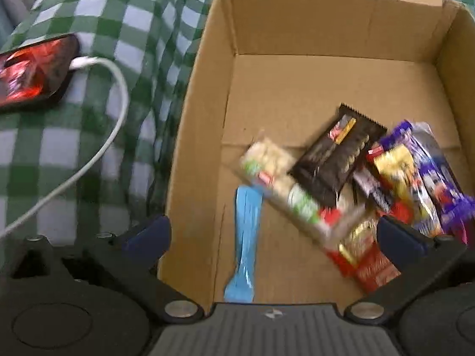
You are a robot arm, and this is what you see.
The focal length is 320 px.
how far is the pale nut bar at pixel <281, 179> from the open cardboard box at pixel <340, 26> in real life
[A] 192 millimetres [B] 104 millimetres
A
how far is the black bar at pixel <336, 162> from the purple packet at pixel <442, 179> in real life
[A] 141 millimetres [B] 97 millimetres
B
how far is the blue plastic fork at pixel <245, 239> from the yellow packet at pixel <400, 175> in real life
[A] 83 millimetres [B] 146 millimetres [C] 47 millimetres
B
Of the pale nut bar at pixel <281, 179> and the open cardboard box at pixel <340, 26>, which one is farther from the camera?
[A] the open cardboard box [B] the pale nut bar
A
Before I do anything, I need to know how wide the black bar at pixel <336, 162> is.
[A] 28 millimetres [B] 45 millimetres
B
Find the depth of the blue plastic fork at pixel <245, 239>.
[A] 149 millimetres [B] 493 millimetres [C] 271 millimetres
C
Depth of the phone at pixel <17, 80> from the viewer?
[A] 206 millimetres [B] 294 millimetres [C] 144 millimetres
A
